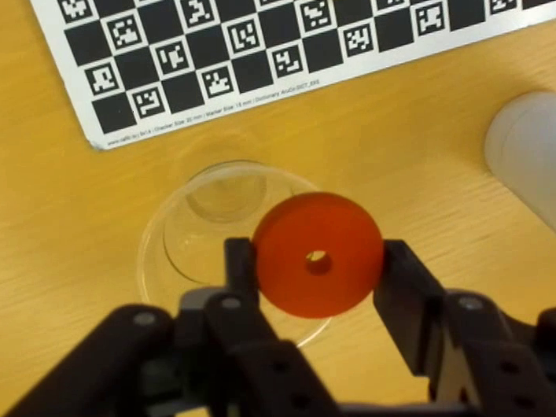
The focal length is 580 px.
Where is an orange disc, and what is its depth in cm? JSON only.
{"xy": [316, 240], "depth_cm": 16.2}
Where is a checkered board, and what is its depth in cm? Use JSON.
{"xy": [194, 30], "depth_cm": 30.7}
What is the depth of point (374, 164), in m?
0.352
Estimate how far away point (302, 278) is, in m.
0.164
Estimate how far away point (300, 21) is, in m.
0.309
